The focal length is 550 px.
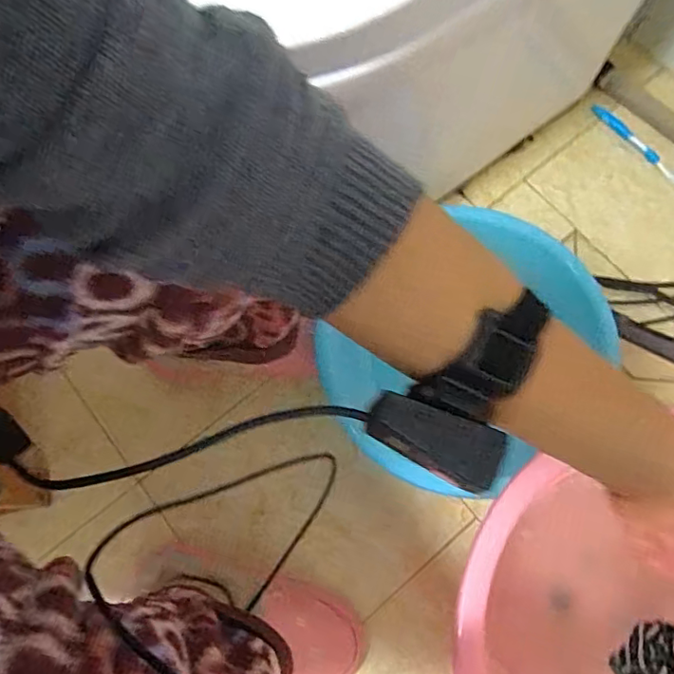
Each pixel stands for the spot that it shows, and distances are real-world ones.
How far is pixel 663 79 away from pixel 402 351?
0.922 m

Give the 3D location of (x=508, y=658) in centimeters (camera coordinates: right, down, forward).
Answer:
(20.2, 38.1, 66.3)

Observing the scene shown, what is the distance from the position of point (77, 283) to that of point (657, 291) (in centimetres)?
69.3

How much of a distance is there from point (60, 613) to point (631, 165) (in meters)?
0.924

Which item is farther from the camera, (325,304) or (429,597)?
(429,597)

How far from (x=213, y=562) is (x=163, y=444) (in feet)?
0.550

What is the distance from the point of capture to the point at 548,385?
0.293 meters

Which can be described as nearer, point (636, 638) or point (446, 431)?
point (446, 431)

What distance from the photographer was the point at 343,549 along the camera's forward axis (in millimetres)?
701

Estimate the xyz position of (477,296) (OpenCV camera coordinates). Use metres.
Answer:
(0.067, -0.019, 0.264)

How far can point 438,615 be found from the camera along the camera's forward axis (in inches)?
26.27

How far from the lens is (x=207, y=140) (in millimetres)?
192

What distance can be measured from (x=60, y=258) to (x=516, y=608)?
2.185 ft

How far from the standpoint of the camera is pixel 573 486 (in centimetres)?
71.2

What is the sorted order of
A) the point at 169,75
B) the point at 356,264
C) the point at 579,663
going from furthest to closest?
the point at 579,663
the point at 356,264
the point at 169,75

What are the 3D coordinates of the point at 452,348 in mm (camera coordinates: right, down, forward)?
(55, 6, 267)

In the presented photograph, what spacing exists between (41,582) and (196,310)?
0.588 ft

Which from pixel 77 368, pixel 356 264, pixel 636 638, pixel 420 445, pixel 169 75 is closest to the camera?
pixel 169 75

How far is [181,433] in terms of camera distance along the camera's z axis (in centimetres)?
73.9

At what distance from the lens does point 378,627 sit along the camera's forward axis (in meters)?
0.668

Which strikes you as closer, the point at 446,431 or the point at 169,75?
the point at 169,75

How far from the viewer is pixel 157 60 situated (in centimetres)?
17.8

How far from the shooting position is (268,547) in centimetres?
68.8
